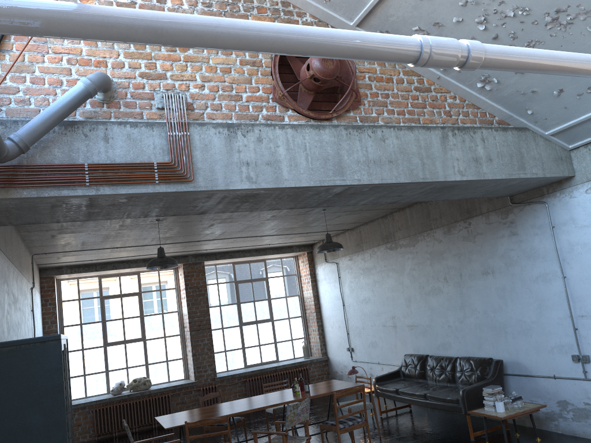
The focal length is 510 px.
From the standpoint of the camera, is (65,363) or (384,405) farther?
(384,405)

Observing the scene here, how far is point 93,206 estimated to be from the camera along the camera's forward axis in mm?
4763

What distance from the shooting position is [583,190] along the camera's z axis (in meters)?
6.64

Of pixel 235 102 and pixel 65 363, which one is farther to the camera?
pixel 235 102

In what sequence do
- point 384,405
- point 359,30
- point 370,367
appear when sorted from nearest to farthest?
point 359,30
point 384,405
point 370,367

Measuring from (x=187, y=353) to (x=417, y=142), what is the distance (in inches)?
367

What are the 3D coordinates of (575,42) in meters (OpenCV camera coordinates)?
(2.80, -1.79, 5.13)

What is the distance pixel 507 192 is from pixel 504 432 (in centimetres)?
327

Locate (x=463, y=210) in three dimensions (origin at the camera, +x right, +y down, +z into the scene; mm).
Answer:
(2847, -191, 8692)

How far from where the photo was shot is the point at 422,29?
217 inches

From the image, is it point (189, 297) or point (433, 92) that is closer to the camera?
point (433, 92)

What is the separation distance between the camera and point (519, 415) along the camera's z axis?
6.81m

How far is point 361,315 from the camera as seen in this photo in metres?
12.0

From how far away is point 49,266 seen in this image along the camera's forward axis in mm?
11466

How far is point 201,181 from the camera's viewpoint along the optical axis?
4.74 meters

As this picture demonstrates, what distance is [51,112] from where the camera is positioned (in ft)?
13.6

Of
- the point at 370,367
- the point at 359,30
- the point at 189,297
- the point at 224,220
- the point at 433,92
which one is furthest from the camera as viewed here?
the point at 189,297

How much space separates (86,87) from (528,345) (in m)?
6.86

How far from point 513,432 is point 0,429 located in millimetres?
6830

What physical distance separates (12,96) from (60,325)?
29.9 ft

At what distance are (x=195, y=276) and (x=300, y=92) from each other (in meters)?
8.23

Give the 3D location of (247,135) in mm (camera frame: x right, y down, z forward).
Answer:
(-473, -846, 5020)

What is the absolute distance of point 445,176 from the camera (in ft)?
19.3
